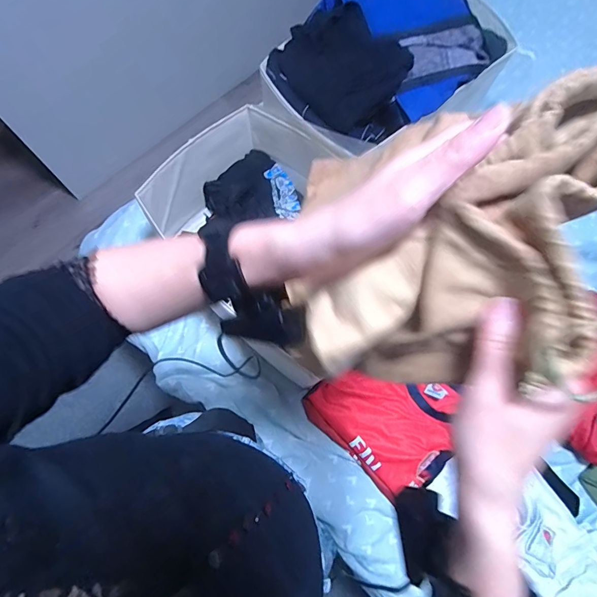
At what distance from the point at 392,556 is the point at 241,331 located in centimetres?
66.7

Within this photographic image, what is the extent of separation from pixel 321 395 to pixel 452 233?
655 millimetres

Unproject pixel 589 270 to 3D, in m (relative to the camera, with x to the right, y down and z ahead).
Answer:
(0.731, -0.068, 1.011)

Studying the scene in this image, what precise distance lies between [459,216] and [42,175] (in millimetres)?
2061

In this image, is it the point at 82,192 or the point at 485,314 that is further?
the point at 82,192

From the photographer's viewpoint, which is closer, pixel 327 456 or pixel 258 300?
pixel 258 300

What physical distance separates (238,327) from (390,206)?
16.4 cm

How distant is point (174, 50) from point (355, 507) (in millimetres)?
1763

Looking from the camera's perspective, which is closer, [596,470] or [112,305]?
[112,305]

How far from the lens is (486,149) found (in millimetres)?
203

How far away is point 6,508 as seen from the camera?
174 mm

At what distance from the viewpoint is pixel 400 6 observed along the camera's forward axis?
2.941 ft

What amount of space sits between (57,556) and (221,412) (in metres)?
0.38

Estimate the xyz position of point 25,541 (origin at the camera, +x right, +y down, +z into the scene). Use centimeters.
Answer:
(-11.9, 10.5, 16.8)

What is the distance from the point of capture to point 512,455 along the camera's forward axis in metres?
0.21

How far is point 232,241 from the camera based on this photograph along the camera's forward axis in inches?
10.68

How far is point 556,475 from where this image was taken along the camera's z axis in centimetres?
84.2

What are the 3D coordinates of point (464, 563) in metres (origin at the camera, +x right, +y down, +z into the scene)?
(0.101, 0.162, 0.238)

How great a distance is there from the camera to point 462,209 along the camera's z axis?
21.5cm

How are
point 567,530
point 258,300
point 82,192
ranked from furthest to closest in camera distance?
point 82,192
point 567,530
point 258,300

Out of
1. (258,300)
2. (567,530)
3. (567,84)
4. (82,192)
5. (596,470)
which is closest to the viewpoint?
(567,84)

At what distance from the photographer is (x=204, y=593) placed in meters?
0.21

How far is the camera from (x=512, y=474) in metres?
0.21
